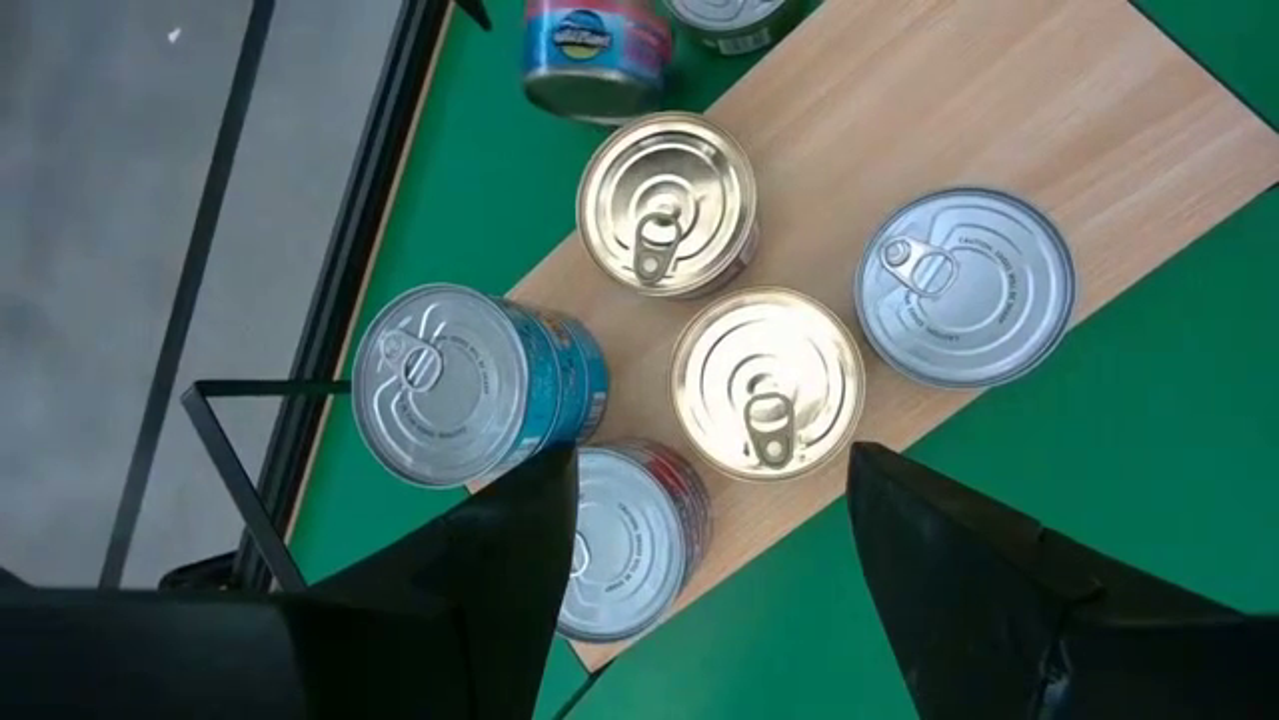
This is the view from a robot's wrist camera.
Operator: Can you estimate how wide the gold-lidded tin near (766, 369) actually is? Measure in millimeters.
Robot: 82 mm.
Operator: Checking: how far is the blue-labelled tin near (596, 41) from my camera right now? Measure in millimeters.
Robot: 321 mm.
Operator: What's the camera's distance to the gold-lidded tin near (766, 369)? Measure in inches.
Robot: 11.2 in.
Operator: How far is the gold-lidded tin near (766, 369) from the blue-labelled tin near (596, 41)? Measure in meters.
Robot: 0.184 m.
